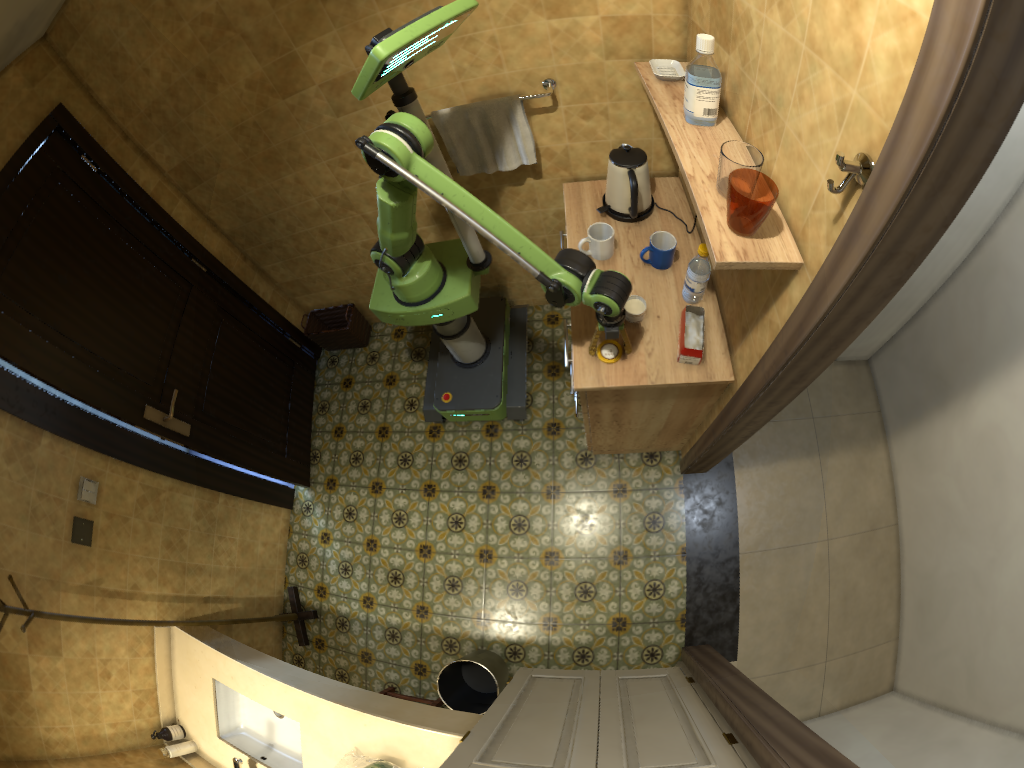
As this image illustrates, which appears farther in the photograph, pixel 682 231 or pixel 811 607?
pixel 811 607

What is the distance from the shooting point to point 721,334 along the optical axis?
3.362 ft

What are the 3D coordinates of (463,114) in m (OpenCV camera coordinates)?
(-0.148, -0.822, 1.049)

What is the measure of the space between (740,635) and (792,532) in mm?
516

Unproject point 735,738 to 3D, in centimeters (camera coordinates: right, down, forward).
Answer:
(54.8, 86.9, 61.9)

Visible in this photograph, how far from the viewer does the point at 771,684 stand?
119.7 centimetres

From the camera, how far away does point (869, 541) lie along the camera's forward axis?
1314 millimetres

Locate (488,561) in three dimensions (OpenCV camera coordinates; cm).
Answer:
(-10.6, 80.1, 171.8)

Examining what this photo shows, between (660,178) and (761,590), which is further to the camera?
(761,590)

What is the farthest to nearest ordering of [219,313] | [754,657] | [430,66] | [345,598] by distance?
[345,598], [219,313], [754,657], [430,66]

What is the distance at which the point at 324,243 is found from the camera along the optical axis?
1.711 m

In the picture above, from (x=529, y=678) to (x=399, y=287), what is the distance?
1487mm

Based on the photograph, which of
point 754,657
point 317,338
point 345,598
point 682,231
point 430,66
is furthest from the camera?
point 317,338

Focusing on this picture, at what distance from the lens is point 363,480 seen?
2001 millimetres

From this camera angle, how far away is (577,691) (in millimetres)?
1140

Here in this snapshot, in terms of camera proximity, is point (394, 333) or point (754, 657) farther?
point (394, 333)

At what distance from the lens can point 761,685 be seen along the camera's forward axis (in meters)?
1.209

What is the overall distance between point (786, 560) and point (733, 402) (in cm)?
108.0

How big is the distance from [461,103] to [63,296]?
1513mm

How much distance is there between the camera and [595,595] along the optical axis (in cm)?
156.4

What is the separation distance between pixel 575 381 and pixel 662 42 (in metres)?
1.043

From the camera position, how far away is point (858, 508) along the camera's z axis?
1.392 metres

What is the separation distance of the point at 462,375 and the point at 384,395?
23.28 inches
